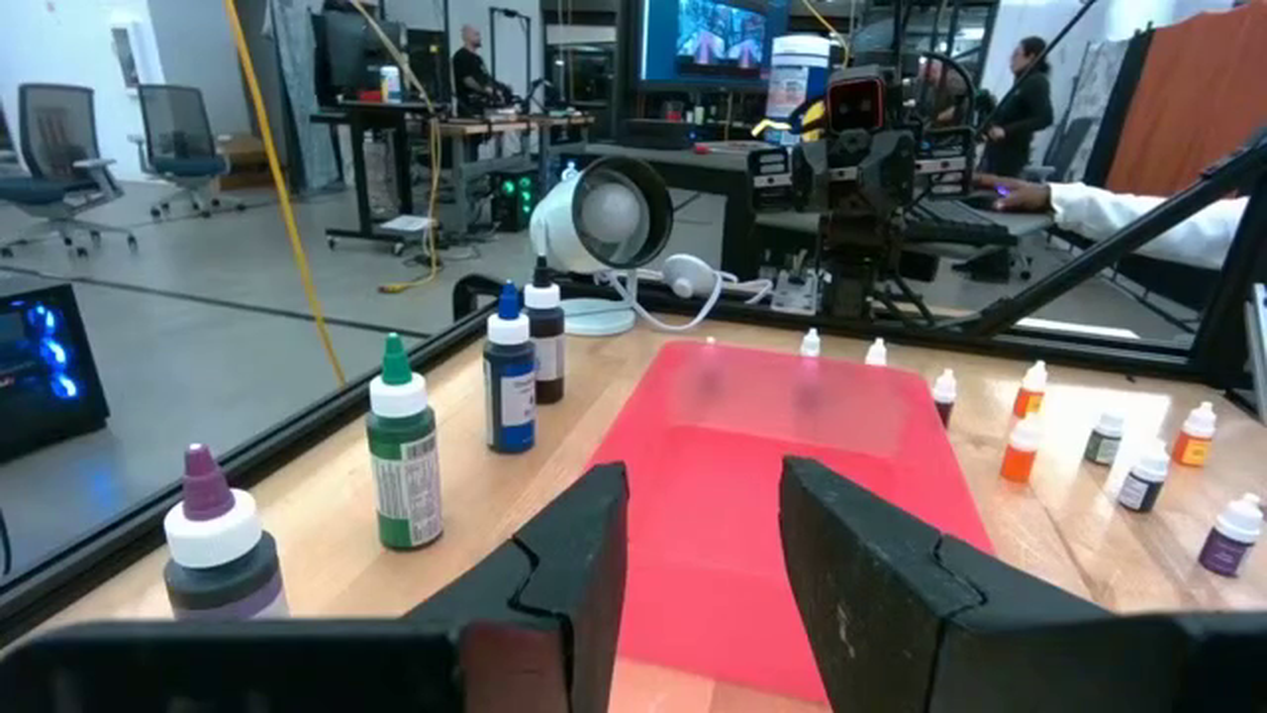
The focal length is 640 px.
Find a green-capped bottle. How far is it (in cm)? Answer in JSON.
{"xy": [402, 416], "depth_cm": 31.9}
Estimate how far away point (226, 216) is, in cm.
454.2
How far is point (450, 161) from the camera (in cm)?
370.4
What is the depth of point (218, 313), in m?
2.961
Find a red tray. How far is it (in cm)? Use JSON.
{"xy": [733, 407], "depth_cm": 47.2}
